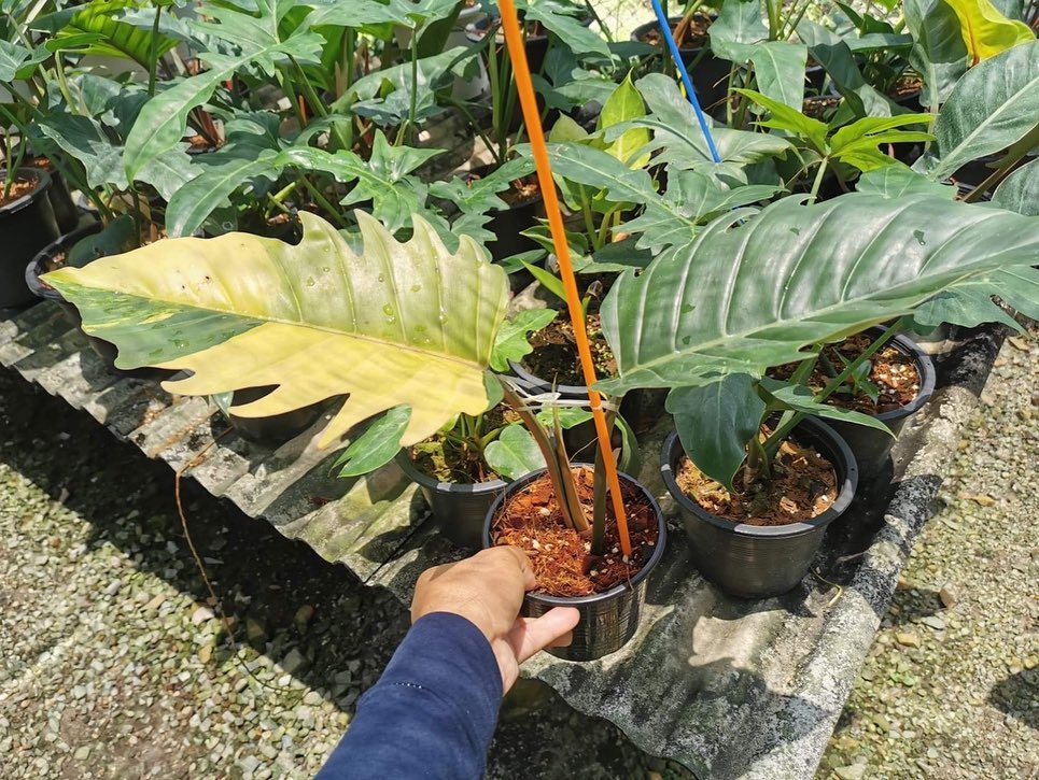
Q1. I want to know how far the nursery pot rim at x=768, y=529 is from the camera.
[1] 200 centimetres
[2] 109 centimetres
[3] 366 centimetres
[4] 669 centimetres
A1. 2

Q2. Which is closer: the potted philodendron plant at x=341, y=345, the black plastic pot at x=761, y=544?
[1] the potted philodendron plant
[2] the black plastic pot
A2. 1

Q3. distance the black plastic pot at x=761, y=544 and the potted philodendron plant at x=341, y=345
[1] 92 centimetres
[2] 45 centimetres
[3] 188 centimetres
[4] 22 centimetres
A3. 2

